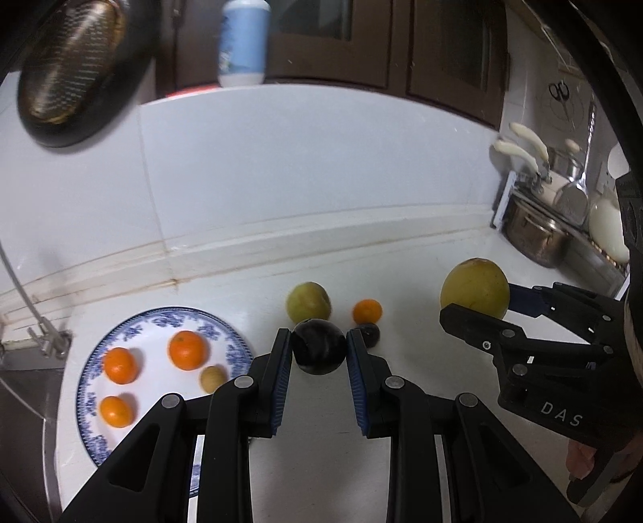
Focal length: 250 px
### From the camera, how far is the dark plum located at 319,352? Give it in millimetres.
108 millimetres

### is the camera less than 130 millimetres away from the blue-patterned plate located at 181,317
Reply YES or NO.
NO

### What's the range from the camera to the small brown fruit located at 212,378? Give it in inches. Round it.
8 inches

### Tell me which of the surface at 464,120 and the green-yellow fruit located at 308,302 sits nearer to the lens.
the green-yellow fruit located at 308,302

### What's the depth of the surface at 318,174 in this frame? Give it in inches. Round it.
13 inches

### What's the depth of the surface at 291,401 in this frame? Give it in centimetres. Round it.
20 centimetres

